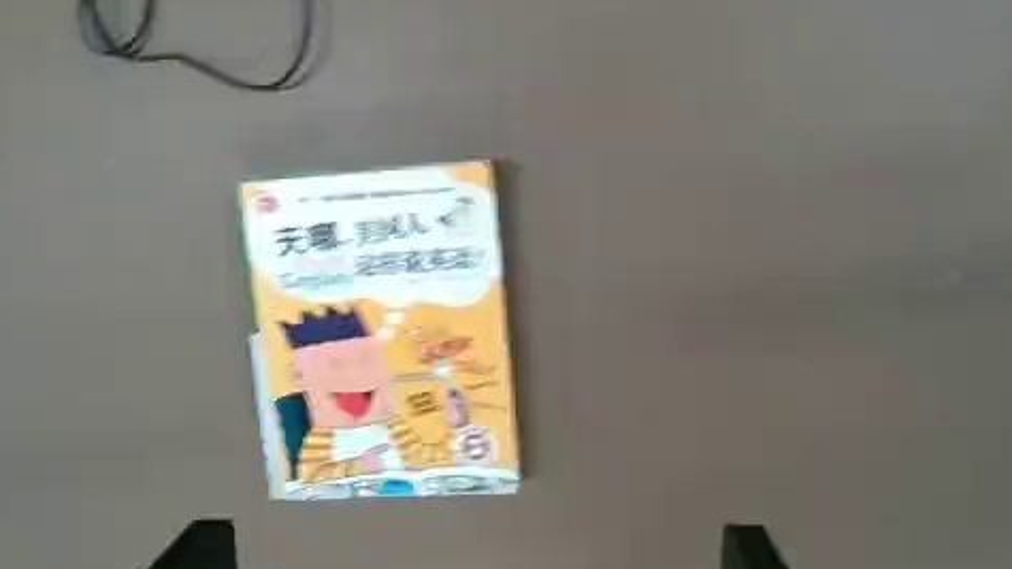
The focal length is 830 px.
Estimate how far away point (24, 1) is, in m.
0.599
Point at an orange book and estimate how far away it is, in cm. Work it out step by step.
Location: (380, 342)
Endpoints: (365, 173), (393, 495)
Size in pixels = √((393 - 365)² + (495 - 173)²) = 323 px
Real size ≈ 23.5 cm
Distance = focal length × real size / size in pixels = 830 × 23.5 / 323 = 60.4 cm
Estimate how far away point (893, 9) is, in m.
0.549
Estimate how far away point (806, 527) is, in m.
0.611
